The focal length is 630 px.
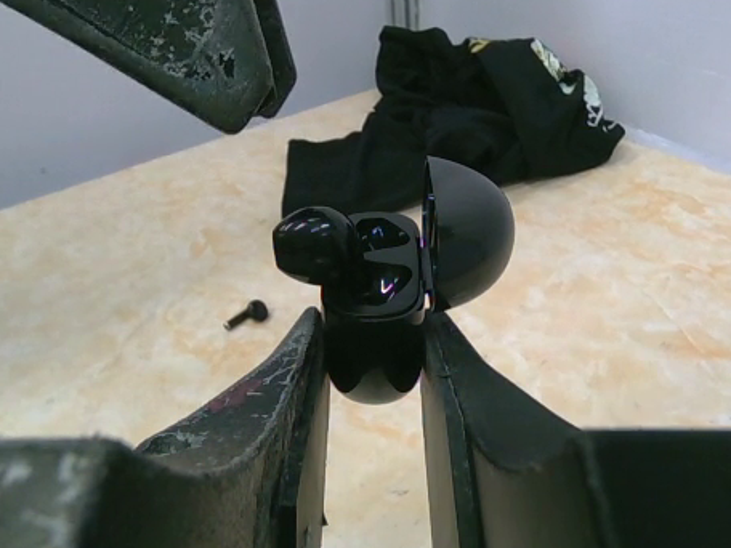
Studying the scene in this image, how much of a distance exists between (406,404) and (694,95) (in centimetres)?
46.1

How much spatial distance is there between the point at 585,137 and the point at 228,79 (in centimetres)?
57.4

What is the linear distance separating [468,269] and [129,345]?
0.399 meters

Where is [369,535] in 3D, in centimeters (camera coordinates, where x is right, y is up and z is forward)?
(0.2, -13.3, 32.7)

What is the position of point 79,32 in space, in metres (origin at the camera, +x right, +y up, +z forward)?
(-0.044, 0.037, 0.096)

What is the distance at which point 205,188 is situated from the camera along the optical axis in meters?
0.653

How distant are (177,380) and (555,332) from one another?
0.851ft

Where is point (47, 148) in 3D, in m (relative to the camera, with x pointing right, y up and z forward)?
(-0.355, 0.141, 0.711)

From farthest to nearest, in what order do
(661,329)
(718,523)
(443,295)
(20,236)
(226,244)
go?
(20,236) → (226,244) → (661,329) → (443,295) → (718,523)

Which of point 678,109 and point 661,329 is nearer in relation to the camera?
point 661,329

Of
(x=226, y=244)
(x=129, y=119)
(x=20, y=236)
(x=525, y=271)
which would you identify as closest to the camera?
(x=525, y=271)

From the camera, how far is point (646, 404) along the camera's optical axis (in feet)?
1.237

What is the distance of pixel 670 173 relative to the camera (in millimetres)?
604

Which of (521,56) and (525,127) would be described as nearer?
(525,127)

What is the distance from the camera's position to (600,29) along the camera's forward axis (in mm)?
671

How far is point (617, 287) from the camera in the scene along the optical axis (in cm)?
46.8

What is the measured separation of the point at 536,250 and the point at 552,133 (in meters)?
0.141

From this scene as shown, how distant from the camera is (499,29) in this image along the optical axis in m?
0.793

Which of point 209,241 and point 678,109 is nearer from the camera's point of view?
point 209,241

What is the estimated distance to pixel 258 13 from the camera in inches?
4.12

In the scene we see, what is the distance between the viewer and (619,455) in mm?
33

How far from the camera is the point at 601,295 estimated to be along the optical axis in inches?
18.22

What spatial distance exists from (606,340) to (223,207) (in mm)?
376
